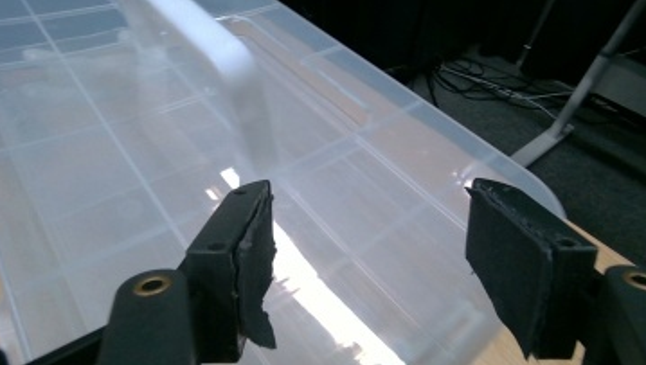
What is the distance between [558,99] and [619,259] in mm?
1683

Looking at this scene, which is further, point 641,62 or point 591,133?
point 591,133

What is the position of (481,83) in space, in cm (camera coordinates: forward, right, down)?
(181.9, 75.0, -46.9)

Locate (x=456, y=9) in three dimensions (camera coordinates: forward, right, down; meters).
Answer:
(1.658, 0.576, -0.747)

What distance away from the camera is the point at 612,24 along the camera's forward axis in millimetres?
1582

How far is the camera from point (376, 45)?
5.388 feet

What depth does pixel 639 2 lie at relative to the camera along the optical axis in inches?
45.17

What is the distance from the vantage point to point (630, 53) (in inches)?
56.41

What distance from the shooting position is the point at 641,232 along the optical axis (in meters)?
1.274

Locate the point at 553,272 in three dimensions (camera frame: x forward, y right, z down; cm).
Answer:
(6.8, 4.1, 1.6)

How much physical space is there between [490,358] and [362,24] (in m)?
1.502

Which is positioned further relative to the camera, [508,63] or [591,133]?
[508,63]

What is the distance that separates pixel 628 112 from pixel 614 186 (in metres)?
0.499

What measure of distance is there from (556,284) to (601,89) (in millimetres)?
1664

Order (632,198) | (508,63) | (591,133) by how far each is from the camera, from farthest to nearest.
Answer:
1. (508,63)
2. (591,133)
3. (632,198)

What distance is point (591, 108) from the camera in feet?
5.796

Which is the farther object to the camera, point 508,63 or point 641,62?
point 508,63

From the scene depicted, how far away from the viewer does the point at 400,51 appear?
1.618m

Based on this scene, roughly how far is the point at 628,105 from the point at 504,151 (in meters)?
0.440

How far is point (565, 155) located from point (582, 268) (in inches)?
67.95

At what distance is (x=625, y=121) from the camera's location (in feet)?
5.574

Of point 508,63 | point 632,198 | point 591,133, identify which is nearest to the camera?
point 632,198

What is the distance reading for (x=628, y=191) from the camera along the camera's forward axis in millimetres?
1410
